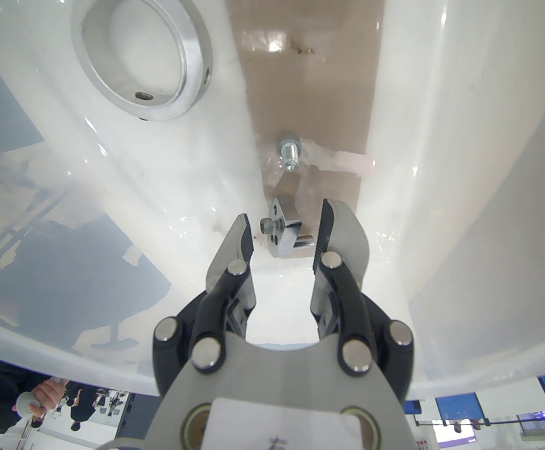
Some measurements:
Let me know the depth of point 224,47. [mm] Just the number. 80
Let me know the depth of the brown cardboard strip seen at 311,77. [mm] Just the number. 89
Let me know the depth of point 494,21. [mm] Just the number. 77
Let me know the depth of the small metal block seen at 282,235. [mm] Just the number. 119
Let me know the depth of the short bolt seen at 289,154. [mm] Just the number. 105
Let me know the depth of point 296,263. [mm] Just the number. 192
